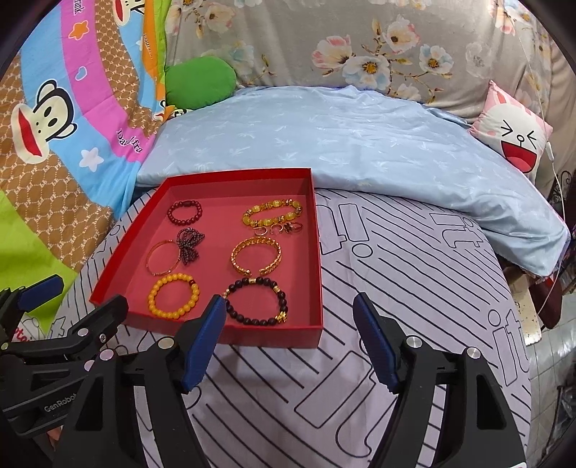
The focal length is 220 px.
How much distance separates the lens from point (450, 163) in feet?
1.273

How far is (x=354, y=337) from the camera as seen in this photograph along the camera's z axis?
190 mm

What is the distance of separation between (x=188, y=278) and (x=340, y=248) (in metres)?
0.184

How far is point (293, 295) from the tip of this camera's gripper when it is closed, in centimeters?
9.6

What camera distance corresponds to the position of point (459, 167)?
381mm

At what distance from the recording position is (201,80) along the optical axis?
709 millimetres

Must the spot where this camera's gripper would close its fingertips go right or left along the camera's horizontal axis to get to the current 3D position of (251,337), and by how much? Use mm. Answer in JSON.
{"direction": "left", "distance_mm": 31}

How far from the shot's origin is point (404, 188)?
32.0cm

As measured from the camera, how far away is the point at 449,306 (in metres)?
0.199

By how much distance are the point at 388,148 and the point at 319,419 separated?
473mm

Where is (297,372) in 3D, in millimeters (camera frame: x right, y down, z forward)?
(7, 113, 170)

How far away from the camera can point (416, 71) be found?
0.654 metres

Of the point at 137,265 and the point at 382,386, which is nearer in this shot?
the point at 382,386

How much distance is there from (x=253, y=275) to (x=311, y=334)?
107 mm

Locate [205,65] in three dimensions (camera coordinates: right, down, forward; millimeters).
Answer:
(-372, -782, 704)

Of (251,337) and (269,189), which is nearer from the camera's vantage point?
(251,337)

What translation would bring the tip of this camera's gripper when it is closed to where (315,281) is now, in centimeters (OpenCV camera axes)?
(2.4, 0.1, 8.1)

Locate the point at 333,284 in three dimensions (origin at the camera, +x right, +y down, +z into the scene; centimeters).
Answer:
(4.7, 4.5, 23.2)

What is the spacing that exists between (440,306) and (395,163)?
10.69 inches

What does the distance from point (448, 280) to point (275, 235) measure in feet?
0.757

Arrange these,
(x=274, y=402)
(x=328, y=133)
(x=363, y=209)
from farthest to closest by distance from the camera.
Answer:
1. (x=328, y=133)
2. (x=363, y=209)
3. (x=274, y=402)

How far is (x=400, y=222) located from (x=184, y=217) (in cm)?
32.6

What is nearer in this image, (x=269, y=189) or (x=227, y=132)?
(x=269, y=189)

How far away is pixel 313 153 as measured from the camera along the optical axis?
37.9 centimetres

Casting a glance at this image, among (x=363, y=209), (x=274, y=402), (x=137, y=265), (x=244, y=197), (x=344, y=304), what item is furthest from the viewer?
(x=244, y=197)

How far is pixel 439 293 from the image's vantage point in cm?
21.2

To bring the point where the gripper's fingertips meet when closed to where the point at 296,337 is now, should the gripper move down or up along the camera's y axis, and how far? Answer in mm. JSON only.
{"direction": "down", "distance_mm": 38}
